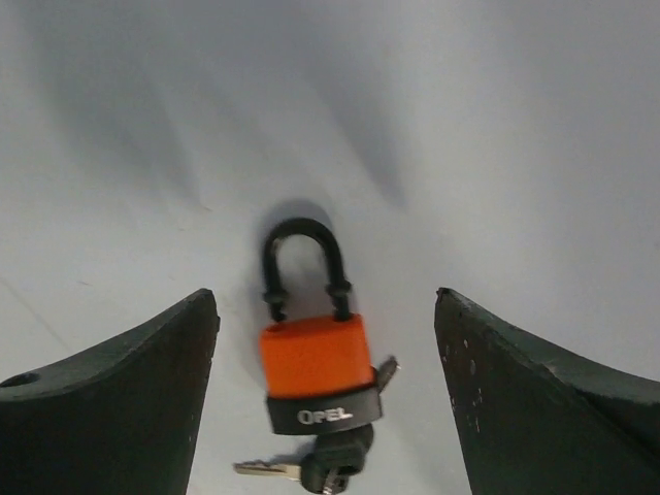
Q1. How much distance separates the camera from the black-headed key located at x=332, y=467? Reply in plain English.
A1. Looking through the camera, the black-headed key located at x=332, y=467 is about 18.9 cm away.

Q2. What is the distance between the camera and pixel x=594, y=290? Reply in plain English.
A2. The camera is separated from pixel x=594, y=290 by 18.3 cm.

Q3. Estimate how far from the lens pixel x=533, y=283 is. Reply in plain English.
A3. The estimated depth of pixel x=533, y=283 from the camera is 18.2 cm.

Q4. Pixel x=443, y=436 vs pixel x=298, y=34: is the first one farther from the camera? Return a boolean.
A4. true

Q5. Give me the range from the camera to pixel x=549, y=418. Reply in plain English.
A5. From the lens, pixel x=549, y=418 is about 7.4 cm away.

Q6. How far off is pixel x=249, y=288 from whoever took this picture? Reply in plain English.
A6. Relative to the camera, pixel x=249, y=288 sits at a depth of 18.3 cm.

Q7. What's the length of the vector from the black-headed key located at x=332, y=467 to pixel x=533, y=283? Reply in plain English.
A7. The direct distance between the black-headed key located at x=332, y=467 and pixel x=533, y=283 works out to 11.5 cm.

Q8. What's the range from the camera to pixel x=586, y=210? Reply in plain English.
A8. Pixel x=586, y=210 has a depth from the camera of 17.3 cm.

